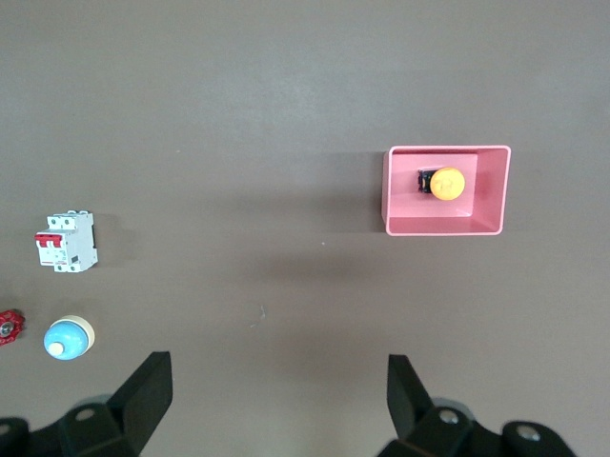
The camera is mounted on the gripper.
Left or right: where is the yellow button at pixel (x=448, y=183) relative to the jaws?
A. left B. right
B

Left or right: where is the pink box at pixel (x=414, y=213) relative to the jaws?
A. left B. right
B

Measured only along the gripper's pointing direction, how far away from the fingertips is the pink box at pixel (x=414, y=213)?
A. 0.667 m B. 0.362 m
B

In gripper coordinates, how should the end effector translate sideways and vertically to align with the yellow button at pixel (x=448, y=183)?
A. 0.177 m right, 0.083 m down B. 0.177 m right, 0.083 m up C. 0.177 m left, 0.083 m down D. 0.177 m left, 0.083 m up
B

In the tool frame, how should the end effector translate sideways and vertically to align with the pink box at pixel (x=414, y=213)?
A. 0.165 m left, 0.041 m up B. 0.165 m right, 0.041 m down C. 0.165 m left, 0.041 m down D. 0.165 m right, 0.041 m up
D

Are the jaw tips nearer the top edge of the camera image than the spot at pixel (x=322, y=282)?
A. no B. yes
A

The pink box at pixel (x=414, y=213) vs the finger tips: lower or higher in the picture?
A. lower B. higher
B

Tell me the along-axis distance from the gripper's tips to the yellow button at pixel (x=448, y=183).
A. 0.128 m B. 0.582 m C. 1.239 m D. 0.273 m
D

